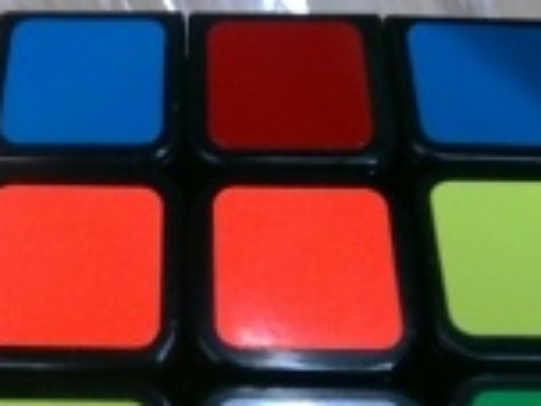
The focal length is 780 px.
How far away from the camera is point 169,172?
3.10 inches

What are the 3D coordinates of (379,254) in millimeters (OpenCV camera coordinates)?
(10, 5, 75)

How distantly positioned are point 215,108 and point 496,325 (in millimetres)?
35

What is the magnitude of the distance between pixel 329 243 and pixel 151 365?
2.0cm

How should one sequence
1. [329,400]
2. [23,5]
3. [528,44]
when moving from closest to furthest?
[329,400]
[528,44]
[23,5]

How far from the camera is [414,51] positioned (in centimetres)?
8.9

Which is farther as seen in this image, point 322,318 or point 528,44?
point 528,44

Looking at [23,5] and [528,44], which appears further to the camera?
[23,5]

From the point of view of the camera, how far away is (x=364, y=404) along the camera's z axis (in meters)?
0.067

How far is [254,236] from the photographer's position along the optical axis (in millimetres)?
74

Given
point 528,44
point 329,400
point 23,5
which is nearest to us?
point 329,400

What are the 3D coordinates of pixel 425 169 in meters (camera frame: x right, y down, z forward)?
(0.015, -0.003, 0.081)

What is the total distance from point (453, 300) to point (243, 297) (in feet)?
0.063

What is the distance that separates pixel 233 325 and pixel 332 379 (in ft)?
0.033

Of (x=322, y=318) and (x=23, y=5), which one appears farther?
(x=23, y=5)

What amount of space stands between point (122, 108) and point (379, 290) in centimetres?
3.2

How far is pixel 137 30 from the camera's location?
8.7 cm

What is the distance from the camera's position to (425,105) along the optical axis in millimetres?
85

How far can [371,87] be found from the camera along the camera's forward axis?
8.6 cm

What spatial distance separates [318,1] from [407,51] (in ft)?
0.509

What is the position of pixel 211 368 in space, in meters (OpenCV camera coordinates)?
(-0.005, 0.015, 0.068)

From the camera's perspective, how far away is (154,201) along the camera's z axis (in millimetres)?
76

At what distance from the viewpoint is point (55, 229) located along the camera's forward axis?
73 millimetres
